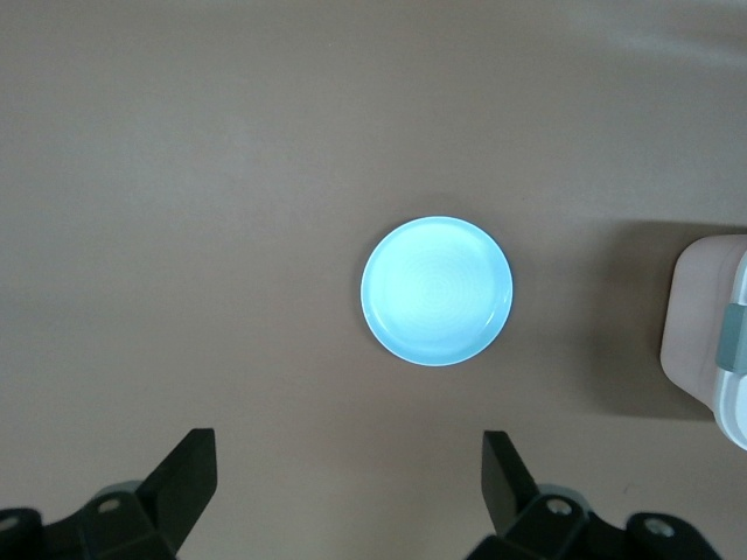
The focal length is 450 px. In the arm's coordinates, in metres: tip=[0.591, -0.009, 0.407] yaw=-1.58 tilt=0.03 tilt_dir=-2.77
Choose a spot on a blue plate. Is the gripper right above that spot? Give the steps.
Blue plate: pixel (437, 286)
Where the gripper would land: (366, 299)
Error right in the image ~ 0.089 m
Error up in the image ~ 0.014 m
Image right, in the arm's axes = (cos(yaw), sin(yaw)) = (cos(-1.58), sin(-1.58)) = (-0.009, -1.000)
Image up, in the arm's axes = (-sin(yaw), cos(yaw)) = (1.000, -0.009)
Move = error right * image right + error up * image up = 0.089 * (-0.009, -1.000) + 0.014 * (1.000, -0.009) = (0.013, -0.089) m
Target = tip + move = (0.591, -0.009) + (0.013, -0.089) = (0.604, -0.098) m
Distance to move = sqrt(0.013**2 + (-0.089)**2) = 0.090 m
Lined up (within 0.02 m)? 0.090 >= 0.02, so no
